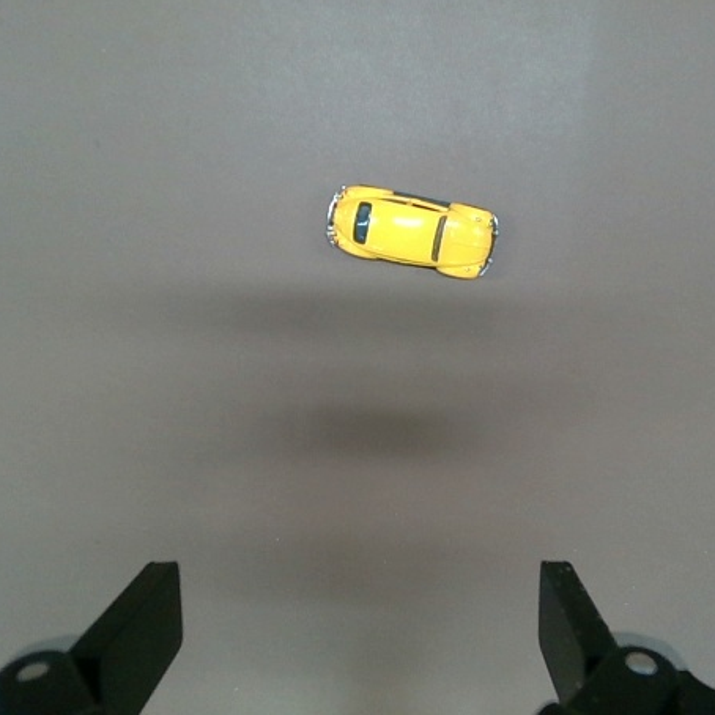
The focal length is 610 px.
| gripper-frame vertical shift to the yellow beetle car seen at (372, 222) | 0.118 m up. |
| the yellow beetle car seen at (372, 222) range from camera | 0.379 m. |
